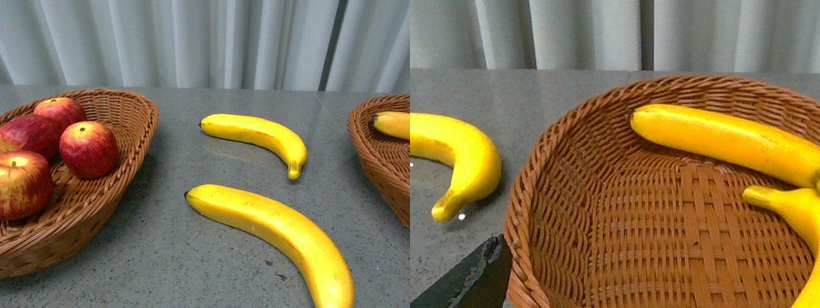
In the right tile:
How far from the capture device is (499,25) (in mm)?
628

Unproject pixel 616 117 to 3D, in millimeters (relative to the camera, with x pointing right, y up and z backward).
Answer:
(2, 33, -400)

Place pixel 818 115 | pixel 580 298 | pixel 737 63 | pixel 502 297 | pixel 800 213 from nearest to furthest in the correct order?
pixel 502 297 < pixel 580 298 < pixel 800 213 < pixel 818 115 < pixel 737 63

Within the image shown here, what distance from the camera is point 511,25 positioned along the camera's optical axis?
641 mm

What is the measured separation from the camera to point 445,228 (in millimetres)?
348

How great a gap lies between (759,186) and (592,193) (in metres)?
0.132

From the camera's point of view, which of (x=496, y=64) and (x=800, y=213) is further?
(x=496, y=64)

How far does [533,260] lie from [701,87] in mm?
251

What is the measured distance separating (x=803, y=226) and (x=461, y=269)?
0.258 meters

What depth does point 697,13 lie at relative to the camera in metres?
0.617

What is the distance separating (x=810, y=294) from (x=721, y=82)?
0.779ft

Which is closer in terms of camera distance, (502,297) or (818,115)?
(502,297)

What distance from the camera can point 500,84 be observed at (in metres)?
0.611

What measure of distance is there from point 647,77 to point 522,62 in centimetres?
19.6

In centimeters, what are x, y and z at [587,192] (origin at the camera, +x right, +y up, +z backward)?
(-2.1, -3.0, -35.5)

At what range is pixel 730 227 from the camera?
0.320 m

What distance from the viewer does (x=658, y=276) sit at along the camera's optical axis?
11.17 inches

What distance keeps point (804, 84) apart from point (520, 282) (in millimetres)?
506

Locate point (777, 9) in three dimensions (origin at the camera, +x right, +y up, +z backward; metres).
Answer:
(0.225, 0.201, -0.595)

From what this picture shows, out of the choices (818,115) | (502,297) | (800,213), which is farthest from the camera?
(818,115)

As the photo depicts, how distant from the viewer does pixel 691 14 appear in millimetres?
611

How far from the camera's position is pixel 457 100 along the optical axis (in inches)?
22.40
